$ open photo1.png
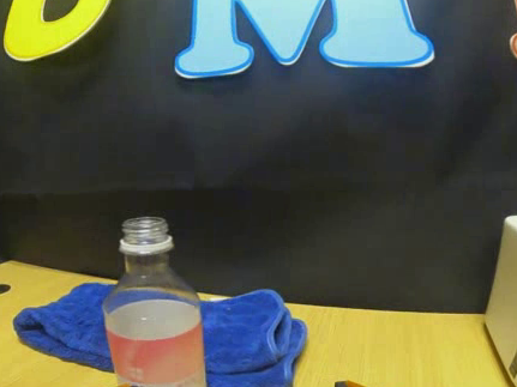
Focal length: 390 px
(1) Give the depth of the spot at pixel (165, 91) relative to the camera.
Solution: 556 mm
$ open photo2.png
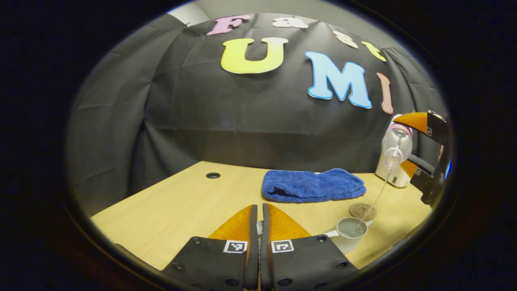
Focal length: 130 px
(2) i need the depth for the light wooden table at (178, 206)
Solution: 249 mm
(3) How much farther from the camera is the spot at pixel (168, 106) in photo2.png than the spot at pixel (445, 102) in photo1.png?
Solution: 79 mm
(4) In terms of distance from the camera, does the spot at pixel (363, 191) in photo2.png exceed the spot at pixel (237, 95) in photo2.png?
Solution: no
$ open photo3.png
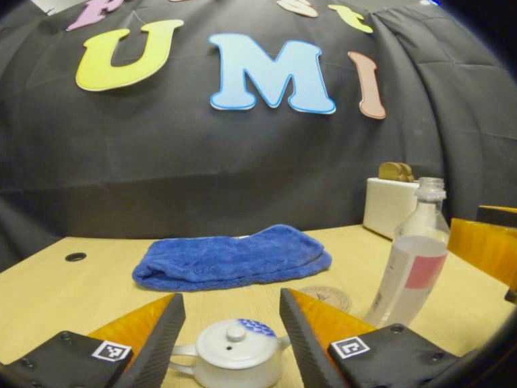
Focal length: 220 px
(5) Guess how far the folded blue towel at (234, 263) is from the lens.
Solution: 364 mm
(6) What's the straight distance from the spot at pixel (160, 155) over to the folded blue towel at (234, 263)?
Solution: 364 mm
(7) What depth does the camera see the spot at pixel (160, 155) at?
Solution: 513 mm
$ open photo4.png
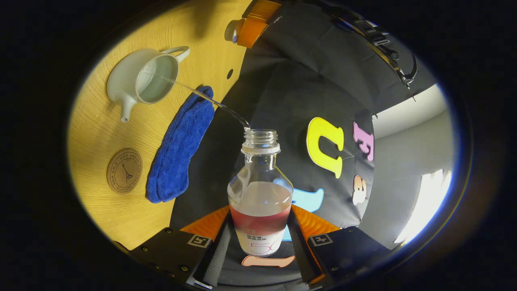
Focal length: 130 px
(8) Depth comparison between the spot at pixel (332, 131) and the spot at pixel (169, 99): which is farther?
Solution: the spot at pixel (332, 131)
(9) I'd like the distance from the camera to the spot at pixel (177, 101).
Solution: 231 mm
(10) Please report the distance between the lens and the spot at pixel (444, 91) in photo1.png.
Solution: 444 mm
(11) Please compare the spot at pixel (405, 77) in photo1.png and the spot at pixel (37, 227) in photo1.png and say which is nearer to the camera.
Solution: the spot at pixel (405, 77) in photo1.png
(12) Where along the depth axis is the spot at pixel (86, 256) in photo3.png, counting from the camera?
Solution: 376 mm
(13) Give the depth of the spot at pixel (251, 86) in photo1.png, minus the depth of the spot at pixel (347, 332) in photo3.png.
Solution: 441 mm
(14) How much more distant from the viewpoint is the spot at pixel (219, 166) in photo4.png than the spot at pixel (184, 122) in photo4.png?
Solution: 225 mm
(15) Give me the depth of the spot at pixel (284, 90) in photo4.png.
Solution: 616 mm
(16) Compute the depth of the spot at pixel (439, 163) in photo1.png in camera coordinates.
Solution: 460 mm
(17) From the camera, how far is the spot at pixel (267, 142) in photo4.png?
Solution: 99 mm
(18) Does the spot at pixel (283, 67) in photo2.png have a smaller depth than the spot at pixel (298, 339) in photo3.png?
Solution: no
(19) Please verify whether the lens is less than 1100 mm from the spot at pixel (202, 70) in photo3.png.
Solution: yes
